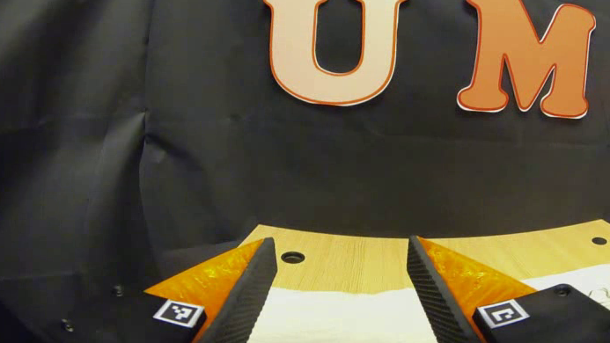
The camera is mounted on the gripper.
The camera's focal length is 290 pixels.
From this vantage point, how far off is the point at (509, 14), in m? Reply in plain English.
0.384 metres, roughly.
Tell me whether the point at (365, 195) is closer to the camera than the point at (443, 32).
nope
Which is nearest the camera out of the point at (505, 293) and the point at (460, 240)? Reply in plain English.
The point at (505, 293) is nearer.
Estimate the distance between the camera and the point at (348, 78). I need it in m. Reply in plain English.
It's 0.552 metres away.
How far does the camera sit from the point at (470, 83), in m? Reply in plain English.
Approximately 0.480 metres.
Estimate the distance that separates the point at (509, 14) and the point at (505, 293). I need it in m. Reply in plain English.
Approximately 0.625 metres.
